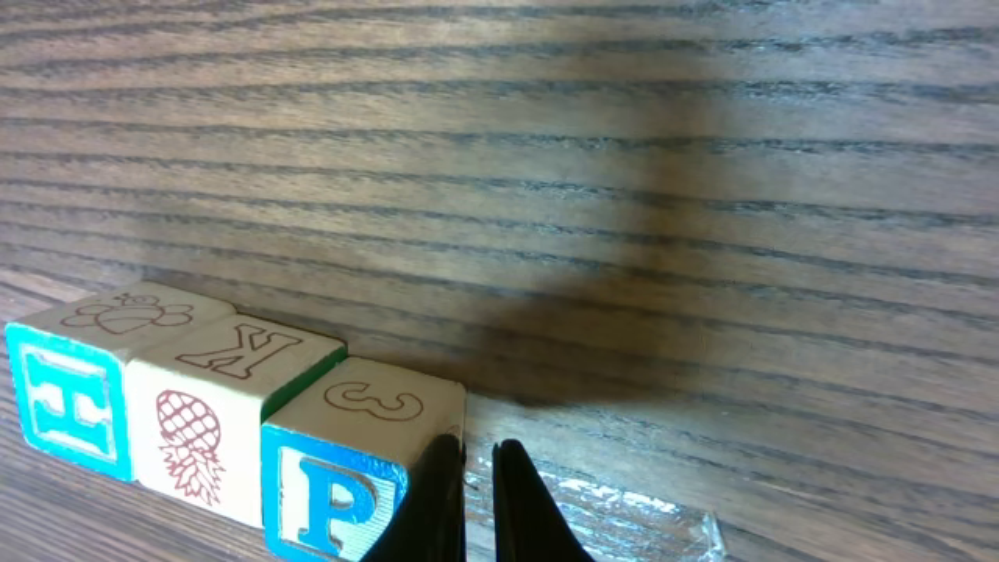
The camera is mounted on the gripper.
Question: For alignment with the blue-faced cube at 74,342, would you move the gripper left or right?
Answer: That's left.

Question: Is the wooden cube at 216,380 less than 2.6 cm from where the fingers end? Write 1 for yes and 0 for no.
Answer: 0

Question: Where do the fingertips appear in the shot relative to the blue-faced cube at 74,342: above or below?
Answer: In the shot, the fingertips are below the blue-faced cube at 74,342.

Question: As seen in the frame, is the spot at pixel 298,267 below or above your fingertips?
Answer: In the frame, the spot at pixel 298,267 is above the fingertips.

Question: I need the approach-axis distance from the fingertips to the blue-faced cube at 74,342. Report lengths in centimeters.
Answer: Approx. 1.1 cm.

